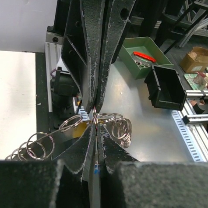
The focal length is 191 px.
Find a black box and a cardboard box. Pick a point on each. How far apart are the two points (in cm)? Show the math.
Black box: pixel (165, 87), depth ≈ 79.2 cm
Cardboard box: pixel (196, 59), depth ≈ 225.8 cm
Difference in the image plane ≈ 100.6 cm
Depth difference = 225.8 - 79.2 = 146.6 cm
Total distance = √(difference in the image plane² + depth difference²) = √(100.6² + 146.6²) = 177.8 cm
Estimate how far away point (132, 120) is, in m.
0.67
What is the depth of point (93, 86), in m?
0.15
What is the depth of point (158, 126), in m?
0.68
